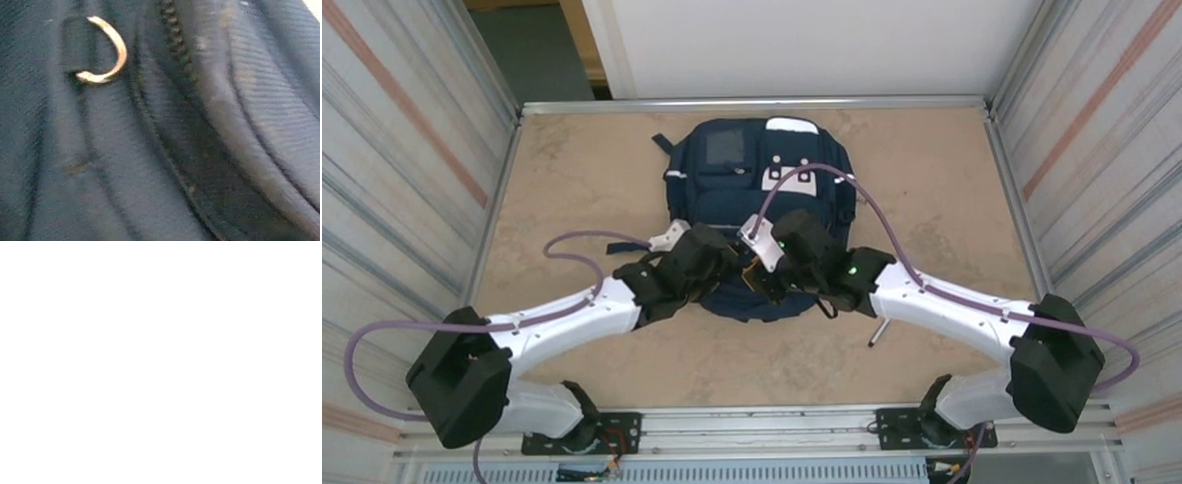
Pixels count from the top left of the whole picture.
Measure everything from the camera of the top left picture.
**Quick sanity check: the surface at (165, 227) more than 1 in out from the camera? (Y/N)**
Y

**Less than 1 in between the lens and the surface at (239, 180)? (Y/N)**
N

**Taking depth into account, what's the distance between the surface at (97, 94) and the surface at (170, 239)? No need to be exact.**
About 1 in

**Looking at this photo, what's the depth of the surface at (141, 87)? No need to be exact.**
About 3 in

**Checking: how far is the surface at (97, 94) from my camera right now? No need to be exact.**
About 3 in

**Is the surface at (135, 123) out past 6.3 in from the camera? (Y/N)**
N

